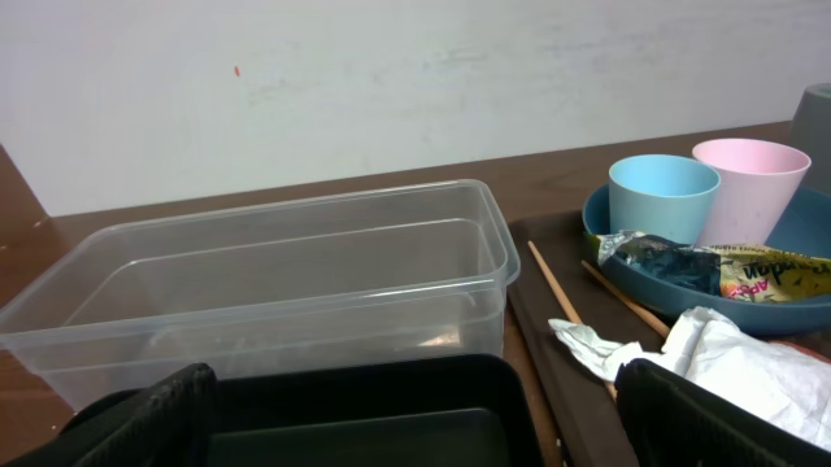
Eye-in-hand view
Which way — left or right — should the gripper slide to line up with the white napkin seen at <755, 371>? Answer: right
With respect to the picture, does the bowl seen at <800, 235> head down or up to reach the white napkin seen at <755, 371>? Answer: down
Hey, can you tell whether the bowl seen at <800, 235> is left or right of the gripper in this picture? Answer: right
